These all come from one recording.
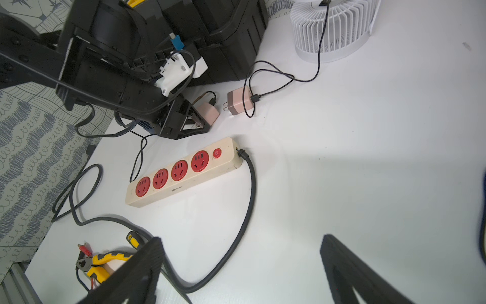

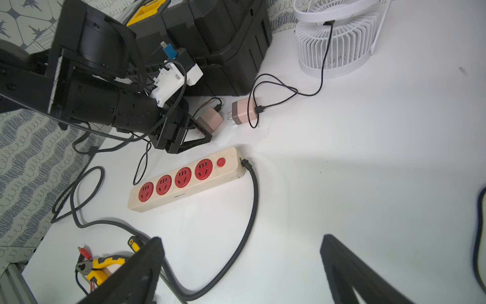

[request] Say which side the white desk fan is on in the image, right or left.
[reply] Right
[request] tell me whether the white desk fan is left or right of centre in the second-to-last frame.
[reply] Right
